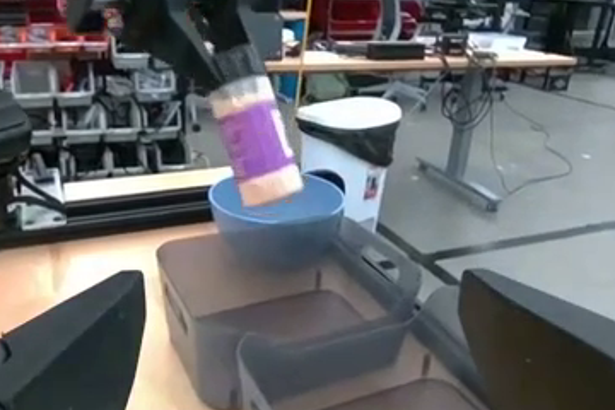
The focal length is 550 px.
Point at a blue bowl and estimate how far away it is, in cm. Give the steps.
Location: (281, 234)
Opposite edges: (217, 225), (340, 220)
Size in the image = √((340 − 217)² + (225 − 220)²) = 123 px
Real size ≈ 12.6 cm
Distance = focal length × real size / size in the image = 550 × 12.6 / 123 = 56.3 cm
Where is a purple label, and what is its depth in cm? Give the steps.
Location: (253, 130)
Opposite edges: (245, 109), (266, 172)
Size in the image = √((266 − 245)² + (172 − 109)²) = 66 px
Real size ≈ 4.6 cm
Distance = focal length × real size / size in the image = 550 × 4.6 / 66 = 38.3 cm
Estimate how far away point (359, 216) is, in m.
2.390
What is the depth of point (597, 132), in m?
4.184
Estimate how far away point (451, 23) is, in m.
3.115
